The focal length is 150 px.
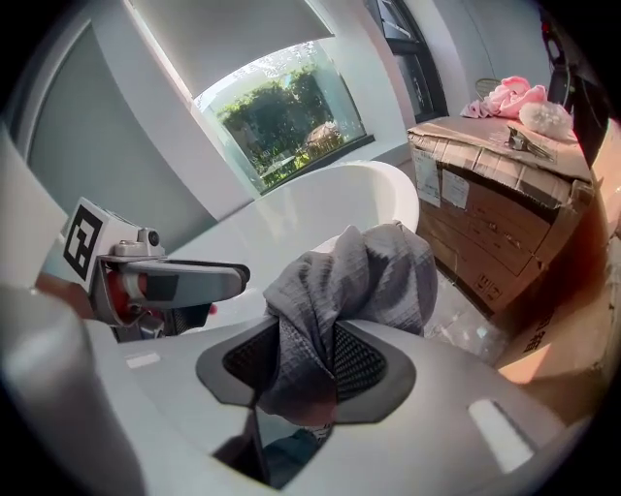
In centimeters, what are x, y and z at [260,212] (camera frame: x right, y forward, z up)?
(-19.6, 56.3, 12.9)

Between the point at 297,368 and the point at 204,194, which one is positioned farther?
the point at 204,194

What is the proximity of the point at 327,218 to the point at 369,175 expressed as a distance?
220 mm

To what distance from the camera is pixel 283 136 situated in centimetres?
77.4

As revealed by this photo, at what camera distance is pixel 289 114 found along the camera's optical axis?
704 millimetres

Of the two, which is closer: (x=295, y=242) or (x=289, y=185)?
(x=289, y=185)

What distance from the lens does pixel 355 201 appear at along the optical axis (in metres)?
0.419

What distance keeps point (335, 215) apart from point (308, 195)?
13.0 cm

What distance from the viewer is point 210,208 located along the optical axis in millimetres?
569

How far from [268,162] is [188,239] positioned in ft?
2.317

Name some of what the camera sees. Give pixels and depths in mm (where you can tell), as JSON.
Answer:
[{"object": "tub", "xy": [320, 202], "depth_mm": 515}, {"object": "window", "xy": [282, 115]}, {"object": "pink cloth", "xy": [508, 94]}]

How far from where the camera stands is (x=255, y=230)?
0.587 meters

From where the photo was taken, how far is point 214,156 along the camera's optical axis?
464 mm

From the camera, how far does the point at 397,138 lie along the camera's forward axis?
61.6 cm

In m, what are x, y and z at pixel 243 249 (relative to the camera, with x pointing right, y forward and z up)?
(-0.293, 0.612, -0.021)

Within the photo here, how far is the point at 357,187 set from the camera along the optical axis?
391 millimetres

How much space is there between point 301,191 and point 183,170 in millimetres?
500

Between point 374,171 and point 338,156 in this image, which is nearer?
point 374,171
